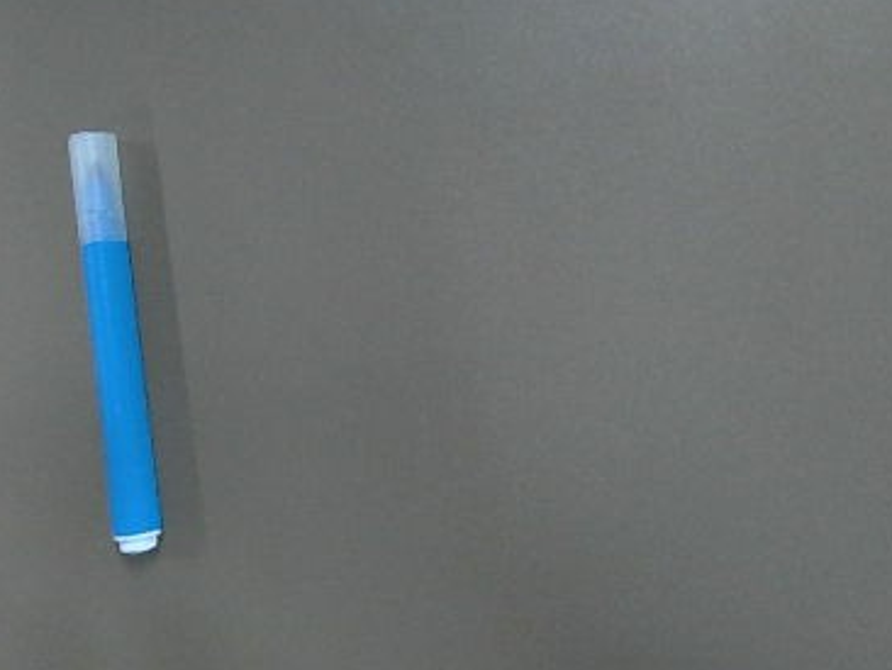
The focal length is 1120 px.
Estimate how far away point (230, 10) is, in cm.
36.3
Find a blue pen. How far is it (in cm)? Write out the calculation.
Location: (93, 149)
Edge pixels: (91, 131), (140, 552)
Size in the image = sqrt((140 - 91)**2 + (552 - 131)**2) = 424 px
Real size ~ 13.4 cm
Distance = focal length * real size / size in the image = 1120 * 13.4 / 424 = 35.4 cm
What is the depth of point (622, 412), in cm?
33.8
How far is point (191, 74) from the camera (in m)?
0.364
